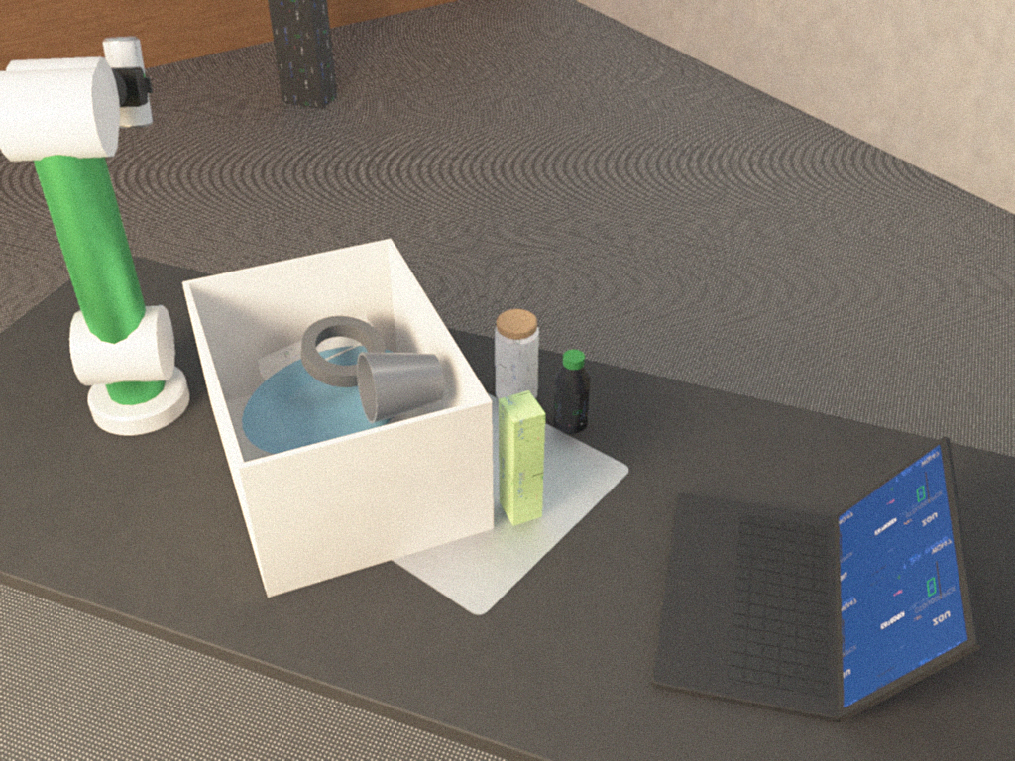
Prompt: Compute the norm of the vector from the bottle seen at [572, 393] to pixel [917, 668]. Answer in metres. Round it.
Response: The distance is about 0.6 meters.

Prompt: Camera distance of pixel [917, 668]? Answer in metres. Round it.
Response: About 1.1 meters.

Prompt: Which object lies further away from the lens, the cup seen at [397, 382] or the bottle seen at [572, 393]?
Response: That's the bottle.

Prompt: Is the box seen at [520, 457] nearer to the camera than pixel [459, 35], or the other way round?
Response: That's the box seen at [520, 457].

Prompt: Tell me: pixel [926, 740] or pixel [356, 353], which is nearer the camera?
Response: Pixel [926, 740] is closer.

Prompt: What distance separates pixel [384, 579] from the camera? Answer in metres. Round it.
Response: Its depth is about 1.3 meters.

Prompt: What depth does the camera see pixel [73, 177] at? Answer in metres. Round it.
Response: Around 1.3 meters.

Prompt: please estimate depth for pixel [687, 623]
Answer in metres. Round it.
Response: Somewhere near 1.2 meters.

